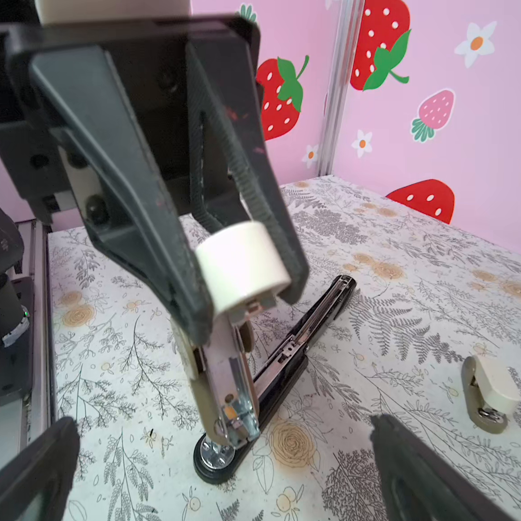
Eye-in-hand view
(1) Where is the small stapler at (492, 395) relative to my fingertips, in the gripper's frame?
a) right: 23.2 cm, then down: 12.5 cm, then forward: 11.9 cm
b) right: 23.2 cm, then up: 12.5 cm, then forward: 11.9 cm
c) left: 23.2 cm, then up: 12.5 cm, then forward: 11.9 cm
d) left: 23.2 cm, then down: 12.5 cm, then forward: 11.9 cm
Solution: a) right: 23.2 cm, then down: 12.5 cm, then forward: 11.9 cm
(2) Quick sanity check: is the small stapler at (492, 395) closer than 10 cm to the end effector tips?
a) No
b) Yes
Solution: a) No
